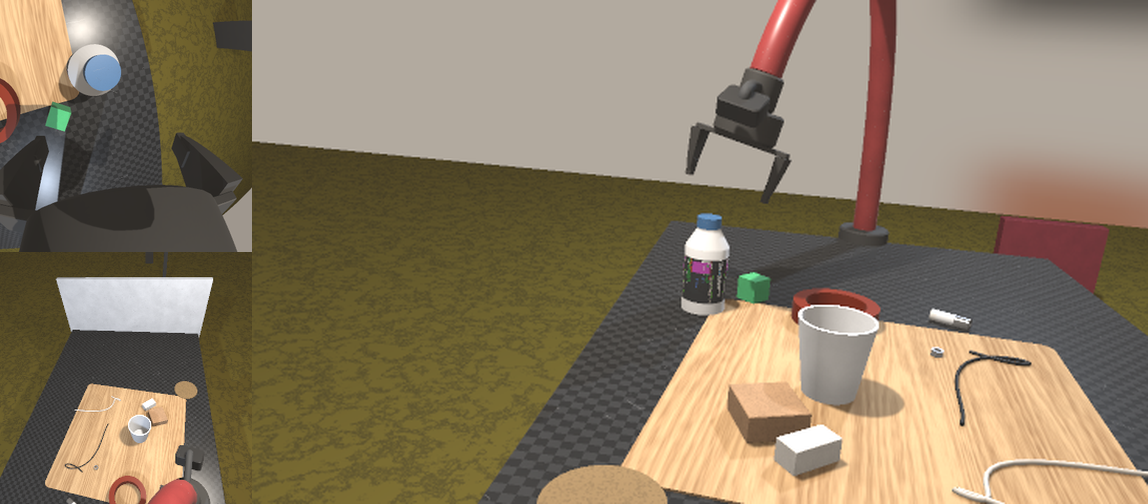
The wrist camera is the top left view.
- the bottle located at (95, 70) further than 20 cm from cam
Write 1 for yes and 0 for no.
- 0
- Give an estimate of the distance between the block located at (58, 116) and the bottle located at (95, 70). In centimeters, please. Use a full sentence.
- As the crow flies, the block located at (58, 116) to the bottle located at (95, 70) is 11.7 cm.
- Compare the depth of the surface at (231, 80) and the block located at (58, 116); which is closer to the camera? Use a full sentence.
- Checking the surface at (231, 80) against the block located at (58, 116), the one with less depth is the block located at (58, 116).
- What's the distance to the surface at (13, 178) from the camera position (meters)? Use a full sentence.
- The surface at (13, 178) has a depth from the camera of 0.057 m.
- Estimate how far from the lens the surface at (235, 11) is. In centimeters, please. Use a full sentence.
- From the lens, the surface at (235, 11) is about 106.6 cm away.
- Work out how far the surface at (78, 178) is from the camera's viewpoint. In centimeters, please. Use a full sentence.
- From the lens, the surface at (78, 178) is about 29.8 cm away.
